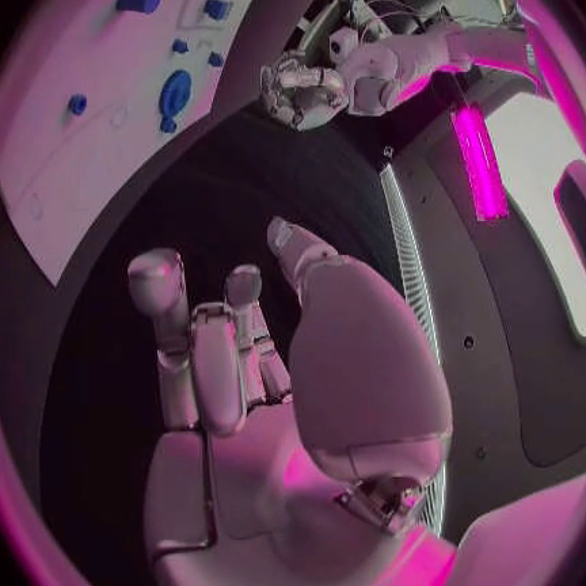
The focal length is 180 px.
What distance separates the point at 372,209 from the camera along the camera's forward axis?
1718 mm

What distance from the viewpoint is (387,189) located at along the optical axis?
2.37 metres

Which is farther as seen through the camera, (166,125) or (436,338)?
(436,338)

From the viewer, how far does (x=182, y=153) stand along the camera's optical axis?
30.0cm

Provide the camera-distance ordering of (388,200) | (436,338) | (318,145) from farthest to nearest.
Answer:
(388,200) > (318,145) > (436,338)

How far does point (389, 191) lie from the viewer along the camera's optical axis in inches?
90.01

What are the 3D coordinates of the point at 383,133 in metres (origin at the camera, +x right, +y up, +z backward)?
(1.504, 2.171, -2.434)

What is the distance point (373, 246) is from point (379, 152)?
2.22 metres

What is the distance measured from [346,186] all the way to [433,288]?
103.8cm

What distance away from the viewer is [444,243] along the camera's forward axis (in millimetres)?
1295

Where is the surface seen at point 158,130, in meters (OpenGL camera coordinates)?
(-0.199, 0.190, -0.186)

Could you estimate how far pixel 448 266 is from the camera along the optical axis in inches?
47.06

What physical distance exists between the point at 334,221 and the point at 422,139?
2.52 meters

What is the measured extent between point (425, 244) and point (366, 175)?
110.5 centimetres

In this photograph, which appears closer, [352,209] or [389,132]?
[352,209]

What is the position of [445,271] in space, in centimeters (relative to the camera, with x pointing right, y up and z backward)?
(126.3, 14.4, -120.3)

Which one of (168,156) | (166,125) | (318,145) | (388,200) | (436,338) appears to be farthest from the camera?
(388,200)

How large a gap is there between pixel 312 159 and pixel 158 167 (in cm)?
132.7

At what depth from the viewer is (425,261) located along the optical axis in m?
1.41

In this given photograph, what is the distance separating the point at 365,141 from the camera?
102.32 inches

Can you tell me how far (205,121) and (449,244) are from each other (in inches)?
71.85

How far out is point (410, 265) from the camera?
5.038 ft
